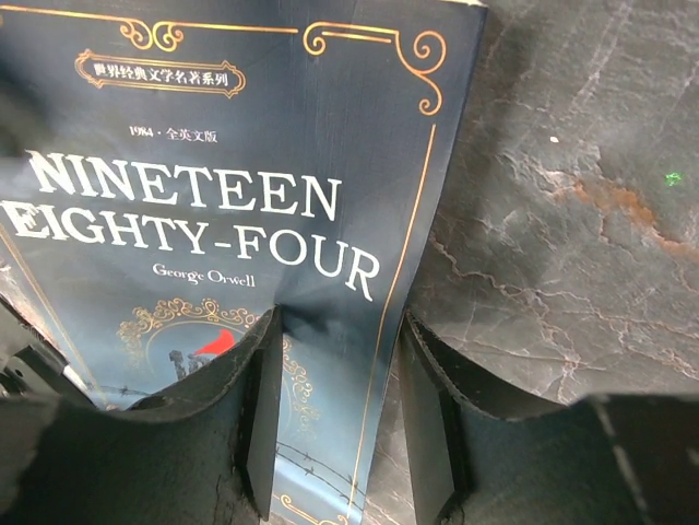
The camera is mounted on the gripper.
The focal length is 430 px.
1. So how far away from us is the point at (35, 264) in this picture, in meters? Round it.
The depth is 0.15 m.
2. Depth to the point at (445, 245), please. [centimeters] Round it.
13 cm.
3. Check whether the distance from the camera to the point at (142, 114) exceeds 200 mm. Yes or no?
No.
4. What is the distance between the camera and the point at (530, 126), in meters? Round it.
Around 0.11 m.
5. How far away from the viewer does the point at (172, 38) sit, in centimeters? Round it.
I'd estimate 10 cm.
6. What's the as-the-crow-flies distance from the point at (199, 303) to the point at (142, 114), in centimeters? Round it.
Estimated: 7 cm.
